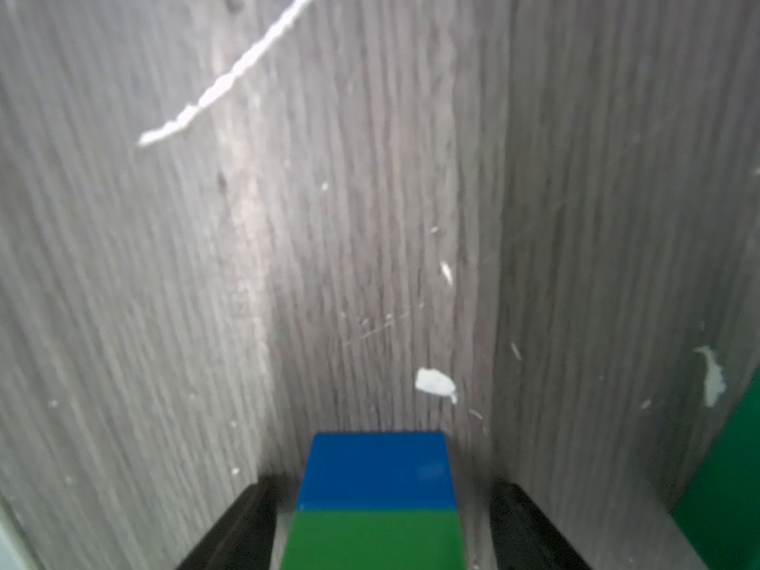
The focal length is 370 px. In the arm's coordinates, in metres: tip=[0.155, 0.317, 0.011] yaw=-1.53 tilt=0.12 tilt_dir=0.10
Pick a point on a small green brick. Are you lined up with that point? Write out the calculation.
Small green brick: at (367, 564)
Where the gripper would land: (394, 501)
Error right in the picture ≈ -0.004 m
Error up in the picture ≈ 0.020 m, after correcting for the viewing angle (in raw pixels, the point is below the landing spot)
Picture right, in the arm's axes = (cos(yaw), sin(yaw)) = (cos(-1.53), sin(-1.53)) = (0.041, -0.999)
Picture up, in the arm's axes = (-sin(yaw), cos(yaw)) = (0.999, 0.041)
Move = error right * picture right + error up * picture up = -0.004 * (0.041, -0.999) + 0.020 * (0.999, 0.041) = (0.020, 0.005) m
Goal = tip + move = (0.155, 0.317) + (0.020, 0.005) = (0.175, 0.322) m
Length of the move = sqrt(0.020^2 + 0.005^2) = 0.021 m
Lined up (within 0.02 m)? 0.021 >= 0.02, so no
